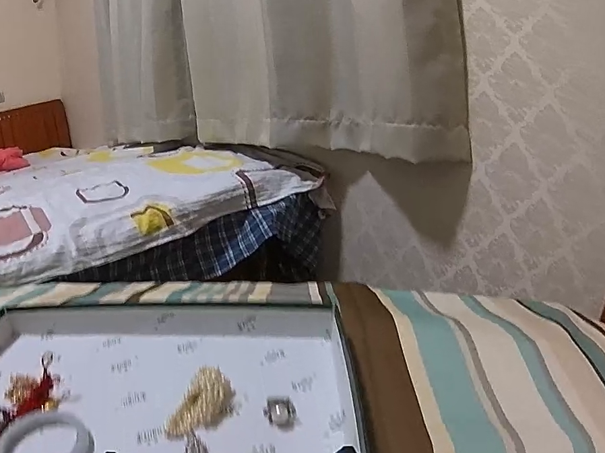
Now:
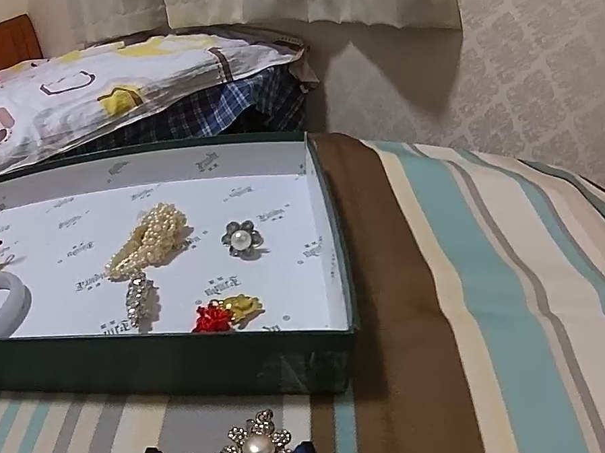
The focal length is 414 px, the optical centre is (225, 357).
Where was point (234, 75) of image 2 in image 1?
[259, 201]
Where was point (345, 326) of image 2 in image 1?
out of view
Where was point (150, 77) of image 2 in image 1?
[181, 197]
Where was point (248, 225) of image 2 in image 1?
[285, 399]
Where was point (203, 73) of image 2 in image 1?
[230, 198]
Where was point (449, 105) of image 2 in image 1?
[456, 236]
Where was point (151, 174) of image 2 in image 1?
[195, 328]
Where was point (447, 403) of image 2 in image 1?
out of view
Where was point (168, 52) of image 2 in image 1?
[198, 172]
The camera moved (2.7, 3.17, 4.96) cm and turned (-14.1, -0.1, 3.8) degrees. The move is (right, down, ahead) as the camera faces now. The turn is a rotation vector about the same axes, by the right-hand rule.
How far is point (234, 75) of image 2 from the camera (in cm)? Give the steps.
Same point in image 1: (259, 201)
Lens distortion: too large to triangulate
Estimated depth ≈ 70.5 cm
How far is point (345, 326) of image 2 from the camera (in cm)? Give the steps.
Same point in image 1: out of view, so can't triangulate
Estimated depth ≈ 14.4 cm
